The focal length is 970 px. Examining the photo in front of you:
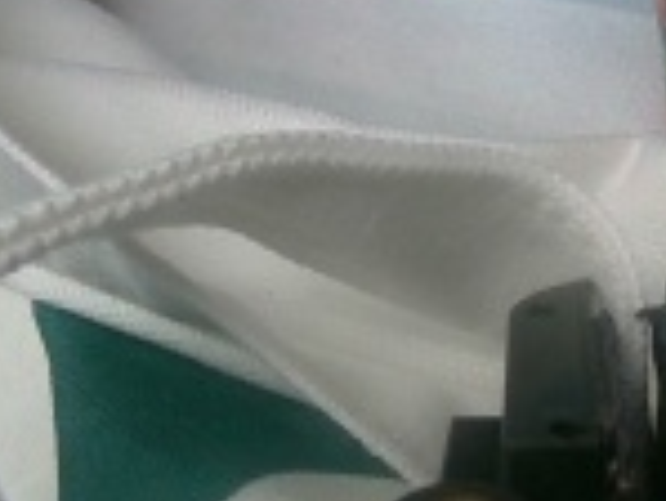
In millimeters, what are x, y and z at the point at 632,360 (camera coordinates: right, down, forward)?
(30, 11, 94)

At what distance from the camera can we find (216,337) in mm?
110

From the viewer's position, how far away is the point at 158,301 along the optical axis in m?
0.109

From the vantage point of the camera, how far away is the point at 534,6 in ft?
0.600

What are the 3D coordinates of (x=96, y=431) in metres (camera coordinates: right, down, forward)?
(-0.028, 0.023, 0.126)

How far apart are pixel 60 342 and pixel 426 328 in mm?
49

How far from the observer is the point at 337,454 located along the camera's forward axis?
0.119 m

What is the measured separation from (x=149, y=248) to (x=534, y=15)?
0.104 m

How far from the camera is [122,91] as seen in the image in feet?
0.434

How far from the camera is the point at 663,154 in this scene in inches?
4.29

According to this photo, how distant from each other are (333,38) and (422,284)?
101 mm

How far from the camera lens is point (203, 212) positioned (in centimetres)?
8.6

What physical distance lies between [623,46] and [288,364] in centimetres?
9.9

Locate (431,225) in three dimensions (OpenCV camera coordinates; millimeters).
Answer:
(10, -2, 100)

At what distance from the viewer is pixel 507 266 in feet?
0.344

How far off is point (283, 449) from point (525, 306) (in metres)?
0.040

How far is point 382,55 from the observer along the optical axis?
0.623 ft
